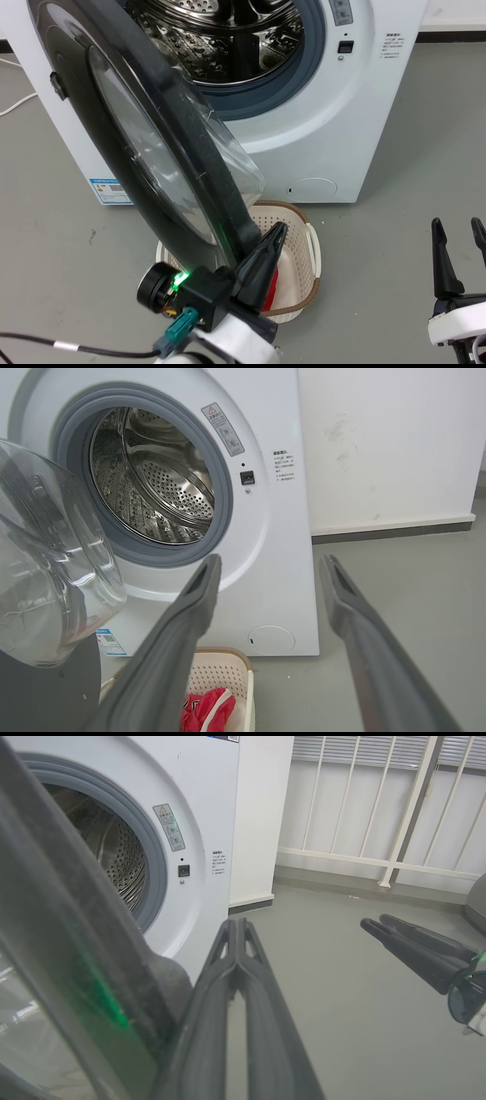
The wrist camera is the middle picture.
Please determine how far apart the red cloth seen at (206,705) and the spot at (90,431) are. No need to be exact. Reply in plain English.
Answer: Taking depth into account, the red cloth seen at (206,705) and the spot at (90,431) are 58 centimetres apart.
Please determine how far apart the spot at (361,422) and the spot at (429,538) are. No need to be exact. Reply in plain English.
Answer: Taking depth into account, the spot at (361,422) and the spot at (429,538) are 55 centimetres apart.
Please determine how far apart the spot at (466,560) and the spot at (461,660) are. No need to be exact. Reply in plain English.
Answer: Taking depth into account, the spot at (466,560) and the spot at (461,660) are 45 centimetres apart.
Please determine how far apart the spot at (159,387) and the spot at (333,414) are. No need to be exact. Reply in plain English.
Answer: Taking depth into account, the spot at (159,387) and the spot at (333,414) are 68 centimetres apart.
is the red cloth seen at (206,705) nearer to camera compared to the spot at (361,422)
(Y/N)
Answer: Y
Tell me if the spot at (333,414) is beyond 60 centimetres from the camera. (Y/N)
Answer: Y
